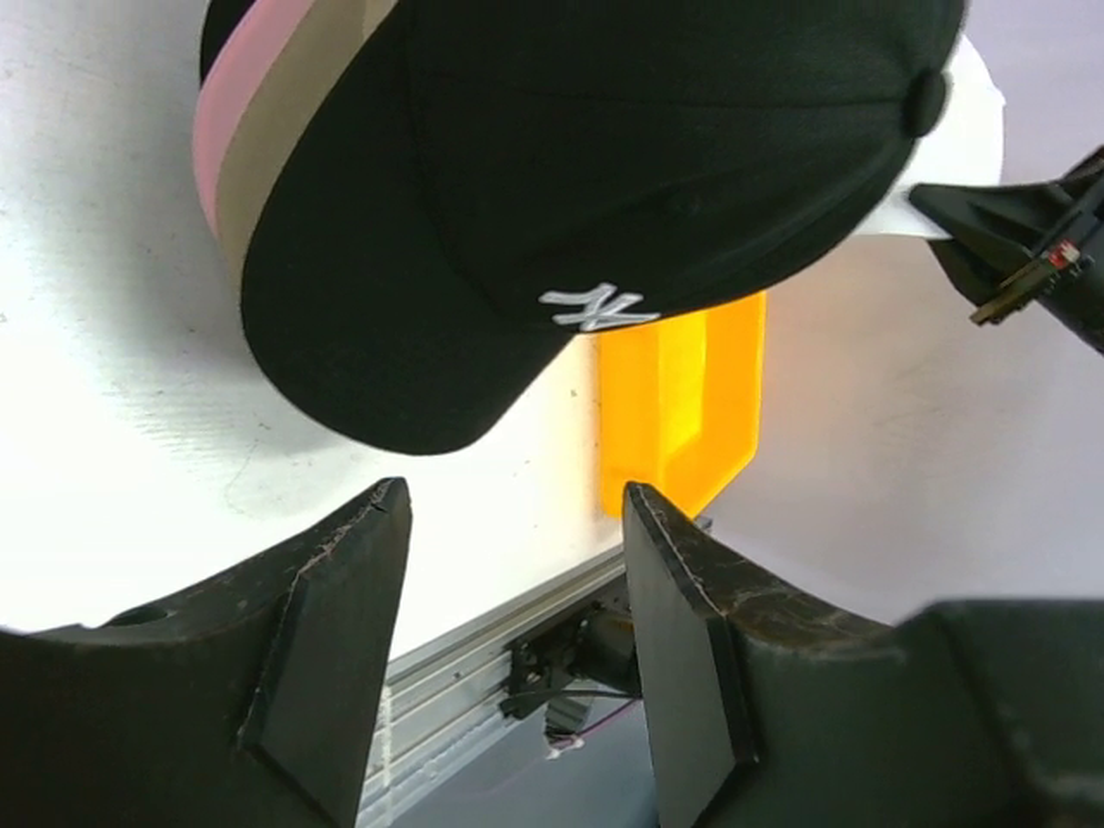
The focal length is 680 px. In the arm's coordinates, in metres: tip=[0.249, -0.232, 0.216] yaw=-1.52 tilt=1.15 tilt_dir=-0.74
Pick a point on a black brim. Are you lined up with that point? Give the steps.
Black brim: pixel (376, 340)
Going straight down, the gripper lands at: (87, 410)
Gap right in the image ≈ 0.048 m
Gap up in the image ≈ 0.028 m
Image right, in the arm's axes = (cos(yaw), sin(yaw)) = (cos(-1.52), sin(-1.52)) = (0.051, -0.999)
Image up, in the arm's axes = (-sin(yaw), cos(yaw)) = (0.999, 0.051)
Move = gap right * image right + gap up * image up = 0.048 * (0.051, -0.999) + 0.028 * (0.999, 0.051) = (0.030, -0.047) m
Goal = tip + move = (0.249, -0.232) + (0.030, -0.047) = (0.279, -0.279) m
Length of the move = sqrt(0.030^2 + (-0.047)^2) = 0.056 m
Lined up (within 0.02 m)? 0.056 >= 0.02, so no
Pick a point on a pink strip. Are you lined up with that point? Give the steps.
Pink strip: pixel (250, 50)
Going straight down, the gripper lands at: (87, 410)
Gap right in the image ≈ 0.033 m
Gap up in the image ≈ 0.122 m
Image right, in the arm's axes = (cos(yaw), sin(yaw)) = (cos(-1.52), sin(-1.52)) = (0.051, -0.999)
Image up, in the arm's axes = (-sin(yaw), cos(yaw)) = (0.999, 0.051)
Move = gap right * image right + gap up * image up = 0.033 * (0.051, -0.999) + 0.122 * (0.999, 0.051) = (0.124, -0.027) m
Goal = tip + move = (0.249, -0.232) + (0.124, -0.027) = (0.373, -0.259) m
Length of the move = sqrt(0.124^2 + (-0.027)^2) = 0.127 m
Lined up (within 0.02 m)? 0.127 >= 0.02, so no
